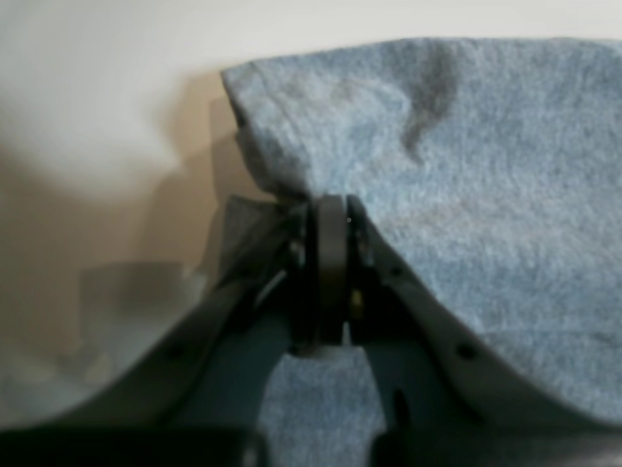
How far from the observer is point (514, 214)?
142mm

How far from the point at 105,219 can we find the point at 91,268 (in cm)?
2.6

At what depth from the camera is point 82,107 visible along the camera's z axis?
0.574ft

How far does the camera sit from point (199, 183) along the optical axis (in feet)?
0.566

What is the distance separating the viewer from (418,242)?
138 millimetres

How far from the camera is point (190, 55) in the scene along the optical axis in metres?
0.170

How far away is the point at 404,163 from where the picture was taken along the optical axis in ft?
0.466

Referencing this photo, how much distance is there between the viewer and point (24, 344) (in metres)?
0.185

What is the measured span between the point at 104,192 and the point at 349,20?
143mm

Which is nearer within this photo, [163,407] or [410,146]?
[163,407]

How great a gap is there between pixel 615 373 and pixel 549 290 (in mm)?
50

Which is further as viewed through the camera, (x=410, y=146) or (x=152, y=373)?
(x=410, y=146)

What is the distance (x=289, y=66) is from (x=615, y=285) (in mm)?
159

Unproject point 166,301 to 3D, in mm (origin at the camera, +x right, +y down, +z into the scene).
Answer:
(-71, 34, 177)

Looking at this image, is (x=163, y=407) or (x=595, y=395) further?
(x=595, y=395)

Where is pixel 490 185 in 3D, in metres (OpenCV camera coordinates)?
(0.075, -0.020, 0.145)

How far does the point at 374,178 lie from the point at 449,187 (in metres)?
0.032

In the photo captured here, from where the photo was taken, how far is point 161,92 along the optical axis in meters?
0.172

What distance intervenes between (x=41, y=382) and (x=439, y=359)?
21.3 cm

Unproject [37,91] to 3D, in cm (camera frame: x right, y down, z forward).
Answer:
(-13.3, -6.9, 17.6)

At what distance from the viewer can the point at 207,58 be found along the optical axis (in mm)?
169
